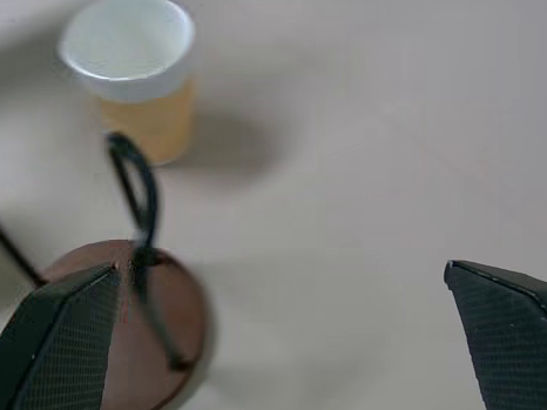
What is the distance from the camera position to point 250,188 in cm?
30.0

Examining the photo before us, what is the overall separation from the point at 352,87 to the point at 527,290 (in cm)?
29.3

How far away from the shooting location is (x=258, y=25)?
38.3 centimetres

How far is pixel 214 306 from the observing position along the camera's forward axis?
0.26 meters

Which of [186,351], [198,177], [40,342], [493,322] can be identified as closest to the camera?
[40,342]

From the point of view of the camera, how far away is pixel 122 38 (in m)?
0.28

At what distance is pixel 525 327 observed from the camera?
0.08 m

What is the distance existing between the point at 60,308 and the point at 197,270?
0.20 metres

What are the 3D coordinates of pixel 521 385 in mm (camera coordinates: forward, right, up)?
(78, 41, -30)

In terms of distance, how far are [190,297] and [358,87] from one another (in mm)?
202

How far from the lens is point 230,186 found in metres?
0.30

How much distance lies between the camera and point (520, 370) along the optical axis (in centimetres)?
7.9

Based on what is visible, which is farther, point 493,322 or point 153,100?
point 153,100

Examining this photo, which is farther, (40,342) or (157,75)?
(157,75)

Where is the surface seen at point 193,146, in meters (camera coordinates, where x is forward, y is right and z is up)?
(0.314, -0.055, 0.040)

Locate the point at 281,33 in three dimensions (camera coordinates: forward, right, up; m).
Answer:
(0.379, 0.005, 0.137)

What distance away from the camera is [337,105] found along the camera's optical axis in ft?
1.13

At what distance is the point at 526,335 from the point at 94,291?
75mm

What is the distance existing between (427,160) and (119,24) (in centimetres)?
21.7

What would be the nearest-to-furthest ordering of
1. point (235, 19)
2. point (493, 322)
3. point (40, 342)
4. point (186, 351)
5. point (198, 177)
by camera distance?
point (40, 342) → point (493, 322) → point (186, 351) → point (198, 177) → point (235, 19)

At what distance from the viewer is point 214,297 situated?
258mm

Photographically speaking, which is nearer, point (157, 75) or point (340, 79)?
point (157, 75)

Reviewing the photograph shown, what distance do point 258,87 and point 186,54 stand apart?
9.9cm
